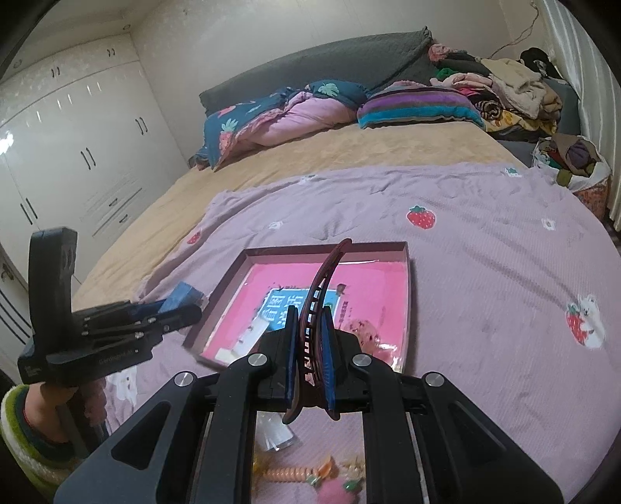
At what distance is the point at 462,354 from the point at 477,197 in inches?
13.76

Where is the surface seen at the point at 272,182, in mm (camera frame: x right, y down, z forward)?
(-117, -235, 749)

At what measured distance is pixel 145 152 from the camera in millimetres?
2005

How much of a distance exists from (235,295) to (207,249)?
18.7 centimetres

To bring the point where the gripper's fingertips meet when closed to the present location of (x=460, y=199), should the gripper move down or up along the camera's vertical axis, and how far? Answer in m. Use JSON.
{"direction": "up", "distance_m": 0.151}

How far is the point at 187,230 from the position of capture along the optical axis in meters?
0.728

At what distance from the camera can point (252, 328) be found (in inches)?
12.81

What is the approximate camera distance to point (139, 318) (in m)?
0.177

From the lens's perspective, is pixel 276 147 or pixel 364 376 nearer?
pixel 364 376

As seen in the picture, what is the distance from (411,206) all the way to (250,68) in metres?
2.237

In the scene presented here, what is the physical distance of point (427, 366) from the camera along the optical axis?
0.221 m

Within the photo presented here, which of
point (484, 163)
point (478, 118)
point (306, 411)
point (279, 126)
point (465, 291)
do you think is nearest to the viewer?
point (306, 411)

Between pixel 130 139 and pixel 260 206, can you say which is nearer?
pixel 260 206

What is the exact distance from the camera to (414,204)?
1.462ft

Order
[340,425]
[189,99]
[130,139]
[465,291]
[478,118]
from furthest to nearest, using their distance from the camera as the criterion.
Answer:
[189,99]
[130,139]
[478,118]
[465,291]
[340,425]

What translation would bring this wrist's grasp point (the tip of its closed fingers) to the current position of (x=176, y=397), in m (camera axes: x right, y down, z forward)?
(-0.039, 0.005, -0.077)

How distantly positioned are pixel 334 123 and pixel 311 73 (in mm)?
860

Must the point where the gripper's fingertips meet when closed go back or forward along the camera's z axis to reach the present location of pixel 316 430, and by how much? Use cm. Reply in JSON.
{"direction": "forward", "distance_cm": 7.8}

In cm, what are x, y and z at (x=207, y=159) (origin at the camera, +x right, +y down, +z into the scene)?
(-68.7, -64.9, 142.1)

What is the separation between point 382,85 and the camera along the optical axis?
1.439 metres

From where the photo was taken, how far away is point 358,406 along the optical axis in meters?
0.061

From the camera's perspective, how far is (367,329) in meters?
0.241

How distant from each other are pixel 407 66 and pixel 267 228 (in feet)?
5.909

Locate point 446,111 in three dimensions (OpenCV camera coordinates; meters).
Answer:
(0.631, -0.658, 0.807)

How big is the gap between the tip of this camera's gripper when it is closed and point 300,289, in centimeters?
24.9

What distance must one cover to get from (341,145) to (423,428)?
0.972 metres

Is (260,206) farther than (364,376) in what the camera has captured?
Yes
